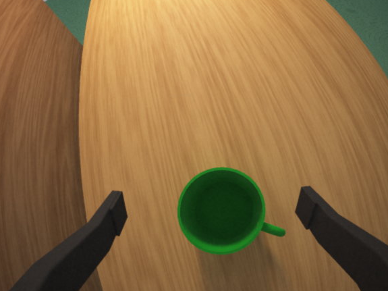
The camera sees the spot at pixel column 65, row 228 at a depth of 53.3 cm.
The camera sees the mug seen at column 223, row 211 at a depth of 28.7 cm.
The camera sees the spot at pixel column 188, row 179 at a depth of 31.4 cm.
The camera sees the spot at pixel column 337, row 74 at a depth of 32.1 cm.
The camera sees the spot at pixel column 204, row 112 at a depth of 34.3 cm.
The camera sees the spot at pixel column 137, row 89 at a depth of 38.3 cm.
